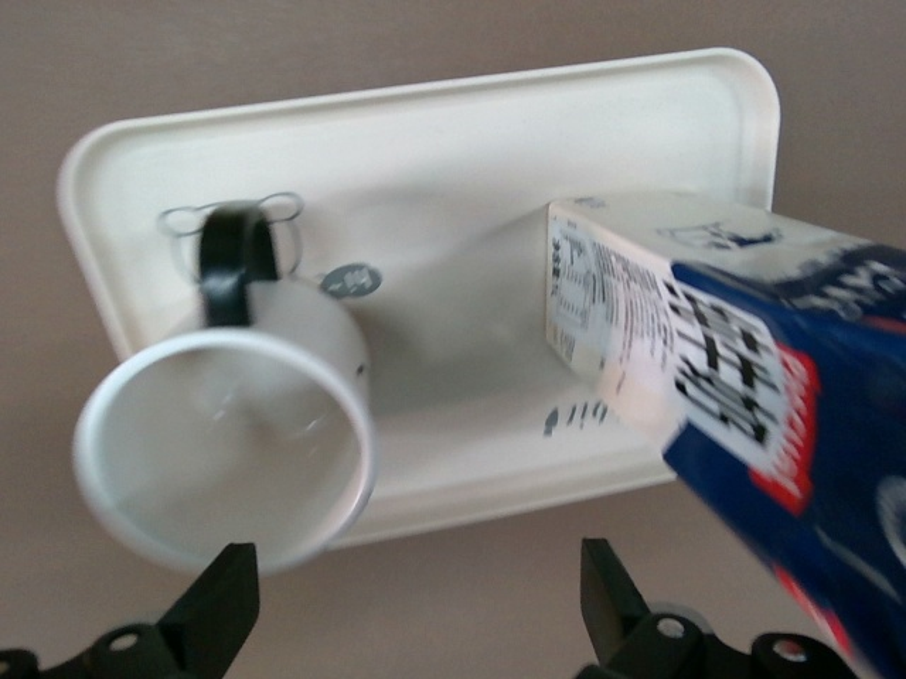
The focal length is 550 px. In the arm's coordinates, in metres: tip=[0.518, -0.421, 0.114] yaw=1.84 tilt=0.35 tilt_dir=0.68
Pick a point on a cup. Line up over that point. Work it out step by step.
Cup: pixel (227, 453)
Where the gripper would land: (400, 372)
Offset right in the picture ≈ -0.080 m
Offset up in the picture ≈ -0.016 m
Picture right, in the arm's axes = (cos(yaw), sin(yaw)) = (cos(1.84), sin(1.84)) = (-0.266, 0.964)
Picture up, in the arm's axes = (-sin(yaw), cos(yaw)) = (-0.964, -0.266)
Move = offset right * picture right + offset up * picture up = -0.080 * (-0.266, 0.964) + (-0.016) * (-0.964, -0.266) = (0.037, -0.073) m
Target = tip + move = (0.518, -0.421) + (0.037, -0.073) = (0.555, -0.494) m
Length of the move = sqrt(0.037^2 + (-0.073)^2) = 0.082 m
Lined up to begin with (within 0.02 m)? 0.082 >= 0.02, so no
